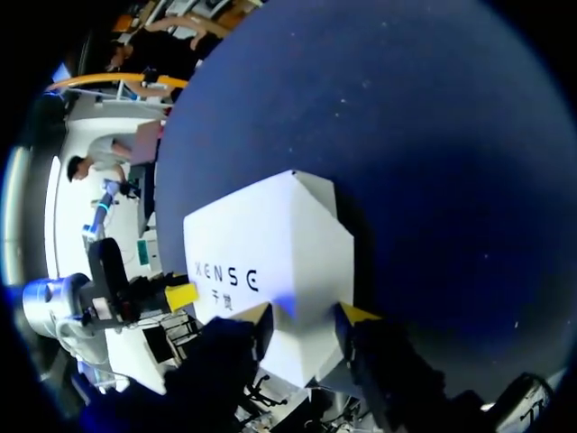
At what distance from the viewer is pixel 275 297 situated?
112 mm

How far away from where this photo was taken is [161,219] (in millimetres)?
488

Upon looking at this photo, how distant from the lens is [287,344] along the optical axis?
0.11m

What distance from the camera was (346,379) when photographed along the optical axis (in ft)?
0.44

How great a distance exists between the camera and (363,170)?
0.12 m

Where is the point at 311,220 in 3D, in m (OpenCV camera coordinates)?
(0.006, -0.006, 0.104)

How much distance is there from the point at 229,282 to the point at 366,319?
11.1 cm

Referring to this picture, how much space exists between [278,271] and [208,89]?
1.250 ft

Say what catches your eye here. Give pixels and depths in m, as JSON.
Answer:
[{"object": "box", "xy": [271, 244], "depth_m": 0.111}]

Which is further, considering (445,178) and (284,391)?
(284,391)

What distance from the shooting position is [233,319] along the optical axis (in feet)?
0.28

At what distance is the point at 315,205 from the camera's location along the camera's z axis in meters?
0.10

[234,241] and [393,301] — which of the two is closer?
[393,301]

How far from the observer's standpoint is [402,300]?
10.5 cm

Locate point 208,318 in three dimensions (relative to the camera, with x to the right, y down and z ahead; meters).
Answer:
(-0.111, 0.104, 0.189)

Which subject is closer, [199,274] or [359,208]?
[359,208]

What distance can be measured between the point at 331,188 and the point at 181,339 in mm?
2655

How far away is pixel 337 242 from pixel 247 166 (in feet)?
0.44
